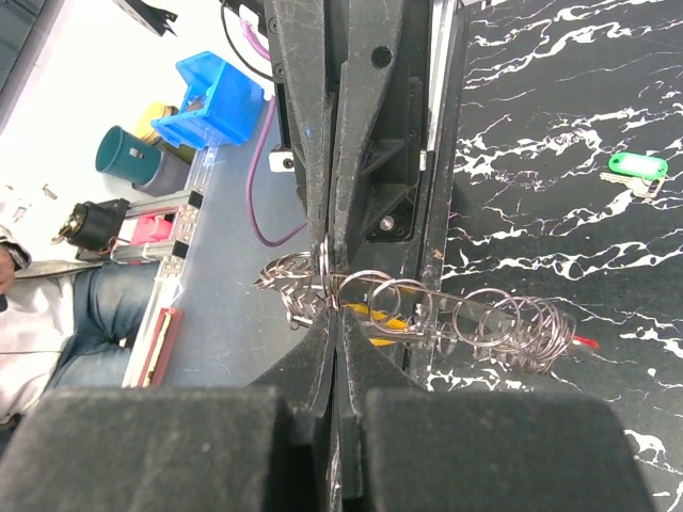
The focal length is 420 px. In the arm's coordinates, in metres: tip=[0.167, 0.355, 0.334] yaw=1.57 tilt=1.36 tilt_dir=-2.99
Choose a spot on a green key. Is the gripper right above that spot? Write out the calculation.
Green key: at (648, 168)
Going straight down, the gripper lands at: (531, 405)
Error right in the image ~ 0.145 m
Error up in the image ~ 0.202 m
Image right, in the arm's axes = (cos(yaw), sin(yaw)) = (cos(1.57), sin(1.57)) = (0.001, 1.000)
Image up, in the arm's axes = (-sin(yaw), cos(yaw)) = (-1.000, 0.001)
Move = error right * image right + error up * image up = 0.145 * (0.001, 1.000) + 0.202 * (-1.000, 0.001) = (-0.202, 0.145) m
Target = tip + move = (0.167, 0.355) + (-0.202, 0.145) = (-0.035, 0.500) m
Length of the move = sqrt((-0.202)**2 + 0.145**2) = 0.249 m
Lined up (within 0.02 m)? 0.249 >= 0.02, so no
